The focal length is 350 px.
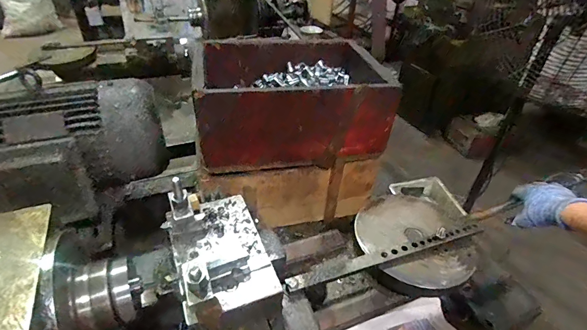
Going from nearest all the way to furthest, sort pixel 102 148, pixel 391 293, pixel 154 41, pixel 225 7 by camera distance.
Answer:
pixel 391 293 → pixel 102 148 → pixel 154 41 → pixel 225 7

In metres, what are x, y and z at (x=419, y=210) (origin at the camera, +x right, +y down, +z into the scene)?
(0.221, 0.079, 0.611)

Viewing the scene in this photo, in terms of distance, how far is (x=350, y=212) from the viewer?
2.480ft

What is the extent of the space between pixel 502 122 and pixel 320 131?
2220 millimetres

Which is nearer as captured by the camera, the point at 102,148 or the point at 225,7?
the point at 102,148

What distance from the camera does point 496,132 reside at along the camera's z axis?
2290 mm

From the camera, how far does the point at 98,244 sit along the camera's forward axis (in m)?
0.583

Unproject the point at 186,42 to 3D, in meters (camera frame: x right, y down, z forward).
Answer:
(-0.404, -0.461, 1.315)

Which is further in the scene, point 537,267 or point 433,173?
point 433,173

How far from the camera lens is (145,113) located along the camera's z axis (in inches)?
24.15

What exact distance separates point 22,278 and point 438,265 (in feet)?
1.660

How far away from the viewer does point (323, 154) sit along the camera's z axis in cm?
64.6

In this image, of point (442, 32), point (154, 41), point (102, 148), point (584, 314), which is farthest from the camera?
point (442, 32)

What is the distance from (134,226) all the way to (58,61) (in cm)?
60.9

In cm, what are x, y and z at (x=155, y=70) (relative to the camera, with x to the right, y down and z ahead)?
(-46.0, -31.4, 115.8)

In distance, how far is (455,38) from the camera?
218.9 cm

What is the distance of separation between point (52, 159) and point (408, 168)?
2299mm

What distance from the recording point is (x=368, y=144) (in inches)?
26.01

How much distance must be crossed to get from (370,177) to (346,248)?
0.191m

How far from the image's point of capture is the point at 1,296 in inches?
11.48

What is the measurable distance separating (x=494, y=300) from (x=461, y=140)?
193.2cm

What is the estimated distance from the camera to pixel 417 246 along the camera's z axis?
531 millimetres

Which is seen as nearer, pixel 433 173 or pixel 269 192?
pixel 269 192
